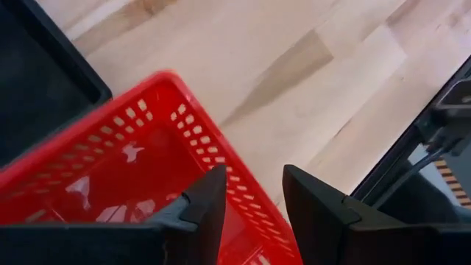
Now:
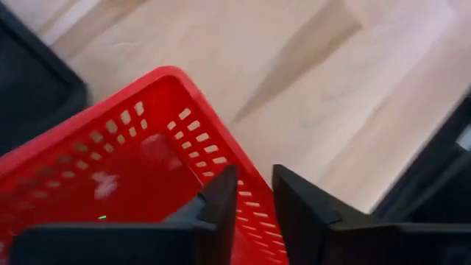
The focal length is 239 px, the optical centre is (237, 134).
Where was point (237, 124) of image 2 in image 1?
[224, 129]
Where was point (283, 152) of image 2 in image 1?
[262, 157]
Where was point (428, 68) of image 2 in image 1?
[384, 98]
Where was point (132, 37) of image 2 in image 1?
[140, 45]
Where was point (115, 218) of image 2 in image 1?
[109, 203]
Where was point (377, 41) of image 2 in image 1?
[345, 71]
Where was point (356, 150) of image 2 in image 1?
[323, 161]
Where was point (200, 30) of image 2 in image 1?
[199, 46]
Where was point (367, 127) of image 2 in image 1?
[333, 142]
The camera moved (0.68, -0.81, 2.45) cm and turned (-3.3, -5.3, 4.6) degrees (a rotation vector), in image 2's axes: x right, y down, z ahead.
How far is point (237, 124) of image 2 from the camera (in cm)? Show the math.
In image 1: (224, 129)
Lens distortion: small
Without the rotation = (224, 129) rotated by (3.3, 5.3, -4.6) degrees = (245, 115)
Disparity in y = 115 − 124 = -9 px, too small to triangulate
Depth ≈ 16.7 cm
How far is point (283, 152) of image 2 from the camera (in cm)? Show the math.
In image 1: (262, 157)
Lens distortion: small
Without the rotation = (262, 157) rotated by (3.3, 5.3, -4.6) degrees = (286, 140)
Disparity in y = 140 − 152 = -12 px
Pixels from centre = 140 − 134 = 6 px
Depth = (focal length × move down − pixels from centre × move ahead) / disparity = (239 × (-0.81) − 6 × 2.45) / (-12) = (-193.59 − 14.7) / (-12) = -208.29 / (-12) = 17.4 cm
